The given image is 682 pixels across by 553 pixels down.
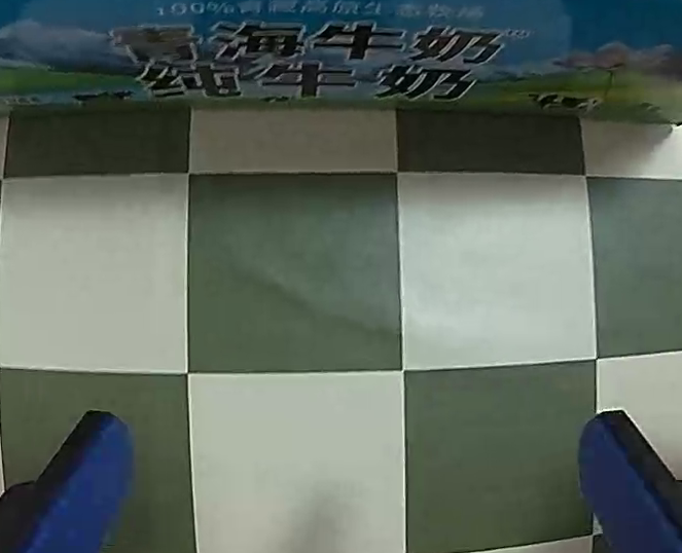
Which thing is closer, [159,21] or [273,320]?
[159,21]

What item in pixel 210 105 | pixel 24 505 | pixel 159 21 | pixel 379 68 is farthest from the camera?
pixel 210 105

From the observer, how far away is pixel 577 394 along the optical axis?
229 mm

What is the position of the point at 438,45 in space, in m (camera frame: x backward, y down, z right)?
(-0.165, -0.063, 0.027)

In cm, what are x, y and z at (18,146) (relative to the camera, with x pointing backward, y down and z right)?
(-21.8, -4.9, -12.5)

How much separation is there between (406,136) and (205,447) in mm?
135

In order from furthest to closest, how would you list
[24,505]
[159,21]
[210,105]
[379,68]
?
[210,105] > [379,68] > [159,21] > [24,505]

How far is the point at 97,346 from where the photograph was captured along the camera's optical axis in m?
0.215

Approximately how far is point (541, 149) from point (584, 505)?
142 millimetres

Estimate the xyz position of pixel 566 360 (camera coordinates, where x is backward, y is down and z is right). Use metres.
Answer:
(-0.229, 0.033, 0.085)

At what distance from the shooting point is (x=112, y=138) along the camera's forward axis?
221 mm

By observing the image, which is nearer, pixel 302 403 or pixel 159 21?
pixel 159 21

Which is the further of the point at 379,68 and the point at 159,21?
the point at 379,68

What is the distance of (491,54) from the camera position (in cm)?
17.1

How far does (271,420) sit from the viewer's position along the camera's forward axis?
21.8cm

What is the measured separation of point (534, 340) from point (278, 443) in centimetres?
10.1

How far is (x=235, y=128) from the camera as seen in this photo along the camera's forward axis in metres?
0.225

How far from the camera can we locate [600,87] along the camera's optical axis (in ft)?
0.645

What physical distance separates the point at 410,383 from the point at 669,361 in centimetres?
10.9

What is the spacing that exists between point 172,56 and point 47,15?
42 mm

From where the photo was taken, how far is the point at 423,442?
22.2 cm

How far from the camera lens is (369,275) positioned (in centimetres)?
22.6

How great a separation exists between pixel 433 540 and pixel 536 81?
0.544 ft
